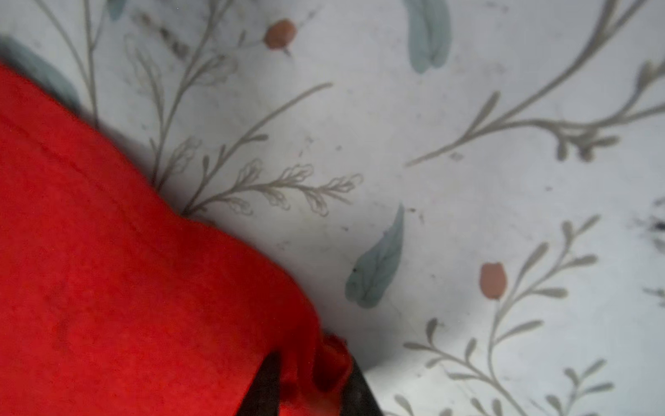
The z-distance from the camera to the spot at (483,72) is 7 cm.
The distance between the lens and the spot at (163,329) is 9 cm.
Measured from the camera, the spot at (282,186) is 8 cm away.
The spot at (303,211) appears at a camera distance of 8 cm.
